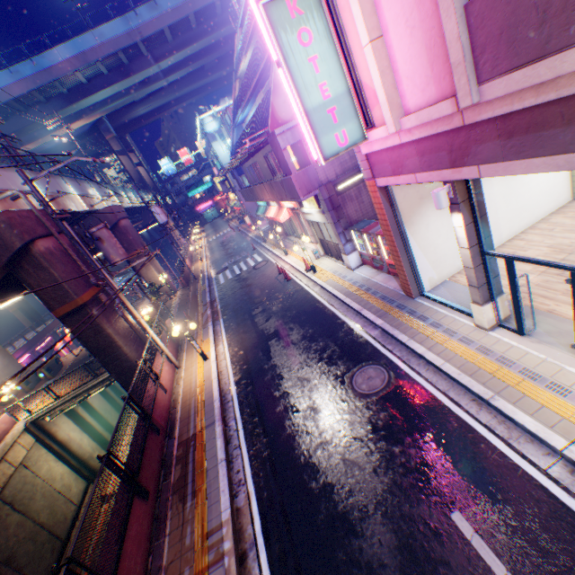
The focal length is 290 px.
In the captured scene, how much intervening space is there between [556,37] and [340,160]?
9966 millimetres

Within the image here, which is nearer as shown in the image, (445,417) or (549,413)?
(549,413)

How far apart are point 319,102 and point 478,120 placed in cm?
349

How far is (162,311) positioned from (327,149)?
21.0m

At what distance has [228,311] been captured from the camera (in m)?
18.2

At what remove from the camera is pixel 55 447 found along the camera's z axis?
1791 cm

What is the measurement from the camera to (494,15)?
152 inches

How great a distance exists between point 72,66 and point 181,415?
42026 millimetres

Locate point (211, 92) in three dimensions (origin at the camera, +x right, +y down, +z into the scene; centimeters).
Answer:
(-1620, -4169, 6134)

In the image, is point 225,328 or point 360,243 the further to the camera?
point 225,328

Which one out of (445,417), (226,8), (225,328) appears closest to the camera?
(445,417)

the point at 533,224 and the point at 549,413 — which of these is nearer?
the point at 549,413

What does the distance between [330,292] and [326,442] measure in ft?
24.9

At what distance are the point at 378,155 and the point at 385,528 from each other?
28.0 ft

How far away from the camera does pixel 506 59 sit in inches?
157

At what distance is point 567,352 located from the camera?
6.32 meters

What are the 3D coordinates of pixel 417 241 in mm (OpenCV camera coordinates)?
(4392, -1565, 9727)

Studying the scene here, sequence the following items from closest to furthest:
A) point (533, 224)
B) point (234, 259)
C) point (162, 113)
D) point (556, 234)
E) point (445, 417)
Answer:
point (445, 417) < point (556, 234) < point (533, 224) < point (234, 259) < point (162, 113)

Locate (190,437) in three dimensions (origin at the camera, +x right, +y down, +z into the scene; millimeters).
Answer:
(-3237, 4967, 9547)

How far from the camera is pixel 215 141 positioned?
3722 centimetres

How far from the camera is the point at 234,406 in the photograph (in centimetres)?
1018

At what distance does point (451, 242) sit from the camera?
33.2 ft

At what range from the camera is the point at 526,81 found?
12.9 feet
